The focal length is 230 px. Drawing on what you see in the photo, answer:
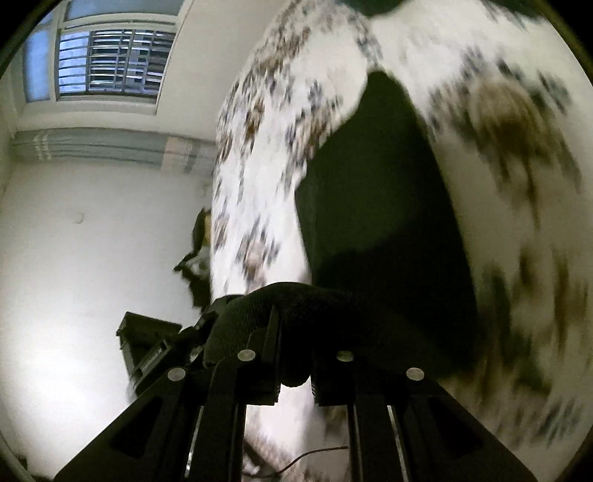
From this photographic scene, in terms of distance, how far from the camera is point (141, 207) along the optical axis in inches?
67.09

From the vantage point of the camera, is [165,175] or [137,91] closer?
[137,91]

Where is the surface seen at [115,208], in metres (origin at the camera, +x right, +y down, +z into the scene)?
(-1.580, -0.399, 1.563)

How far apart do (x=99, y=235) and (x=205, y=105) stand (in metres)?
1.384

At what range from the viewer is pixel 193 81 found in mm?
1086

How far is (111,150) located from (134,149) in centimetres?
23.8

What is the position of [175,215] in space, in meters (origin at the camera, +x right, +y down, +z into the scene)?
(-1.074, -0.341, 1.876)

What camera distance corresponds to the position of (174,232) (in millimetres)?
1853

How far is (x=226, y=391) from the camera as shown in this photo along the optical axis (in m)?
0.060

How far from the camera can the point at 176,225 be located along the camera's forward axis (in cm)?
187.0

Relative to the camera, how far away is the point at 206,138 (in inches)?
65.86

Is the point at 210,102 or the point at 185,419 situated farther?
the point at 210,102

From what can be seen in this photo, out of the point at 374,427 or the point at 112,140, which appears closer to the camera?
the point at 374,427

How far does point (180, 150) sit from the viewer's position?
1.585 metres

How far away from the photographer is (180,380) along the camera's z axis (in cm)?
6.4

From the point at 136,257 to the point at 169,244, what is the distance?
0.334m

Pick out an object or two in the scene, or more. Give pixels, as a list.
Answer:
- barred window (111, 63)

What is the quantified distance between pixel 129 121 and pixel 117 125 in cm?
13.8
